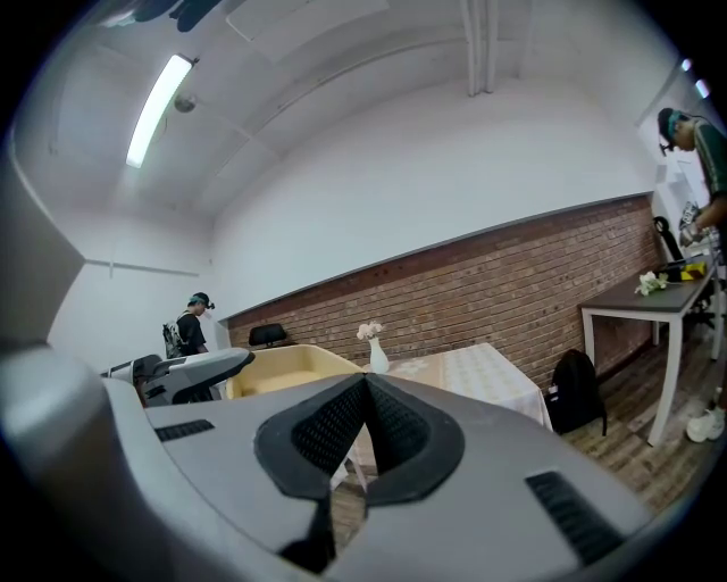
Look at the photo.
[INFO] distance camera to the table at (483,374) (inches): 22.2
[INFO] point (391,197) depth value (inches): 47.2
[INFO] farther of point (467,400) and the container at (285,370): container at (285,370)
